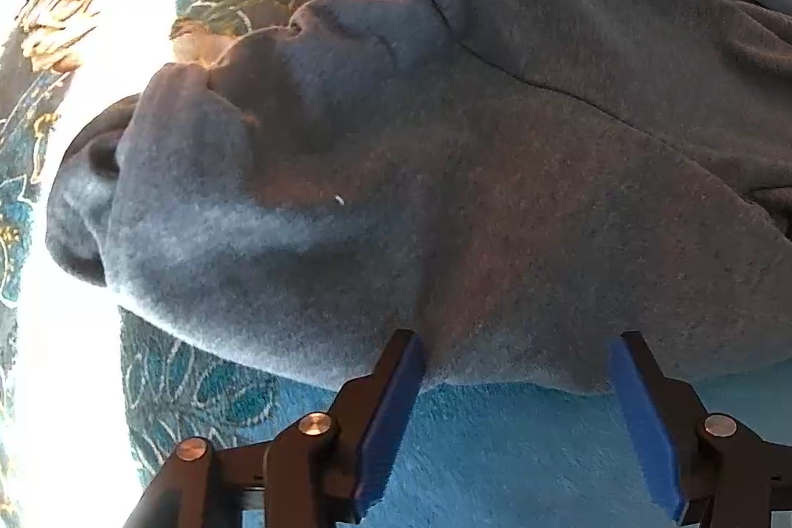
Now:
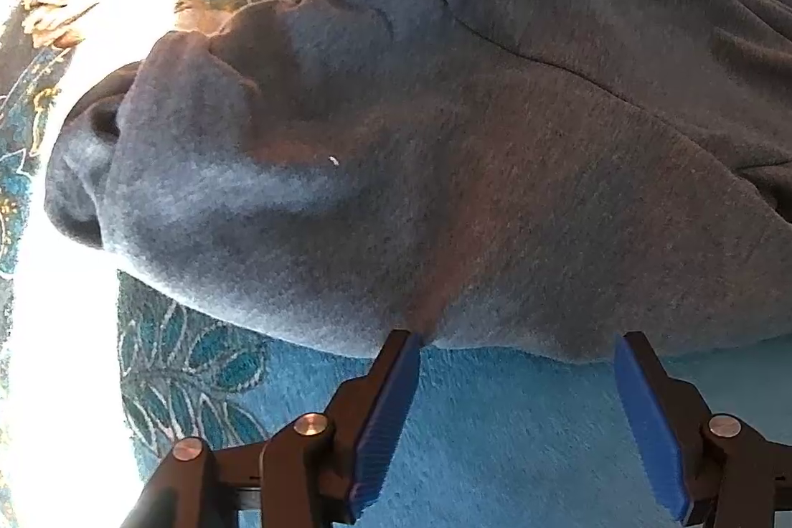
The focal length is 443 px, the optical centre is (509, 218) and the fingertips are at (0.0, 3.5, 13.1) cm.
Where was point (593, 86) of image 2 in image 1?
[600, 112]
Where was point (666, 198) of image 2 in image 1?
[677, 226]
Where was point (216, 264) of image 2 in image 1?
[223, 306]
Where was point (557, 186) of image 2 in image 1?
[566, 219]
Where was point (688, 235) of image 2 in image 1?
[699, 263]
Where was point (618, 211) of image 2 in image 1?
[628, 241]
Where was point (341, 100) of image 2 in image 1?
[346, 131]
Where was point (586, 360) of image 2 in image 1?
[598, 391]
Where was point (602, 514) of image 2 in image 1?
out of view
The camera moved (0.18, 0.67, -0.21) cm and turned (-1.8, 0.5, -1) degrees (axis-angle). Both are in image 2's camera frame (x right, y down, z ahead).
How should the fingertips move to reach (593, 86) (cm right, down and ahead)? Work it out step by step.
Same point in image 1: (600, 112)
Lens distortion: too large to triangulate
Estimated depth ≈ 15.8 cm
Right of the camera ≈ 3.1 cm
Down from the camera ≈ -4.9 cm
From the fingertips = (right, down, depth) − fingertips = (3.1, -4.9, 15.8) − (0.0, 3.5, 13.1) = (3.1, -8.4, 2.7) cm
Between the fingers? no
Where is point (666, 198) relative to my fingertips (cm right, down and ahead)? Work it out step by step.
Same point in image 1: (677, 226)
Lens distortion: too large to triangulate
Estimated depth ≈ 14.9 cm
Right of the camera ≈ 5.5 cm
Down from the camera ≈ -0.7 cm
From the fingertips = (right, down, depth) − fingertips = (5.5, -0.7, 14.9) − (0.0, 3.5, 13.1) = (5.5, -4.2, 1.8) cm
Between the fingers? no
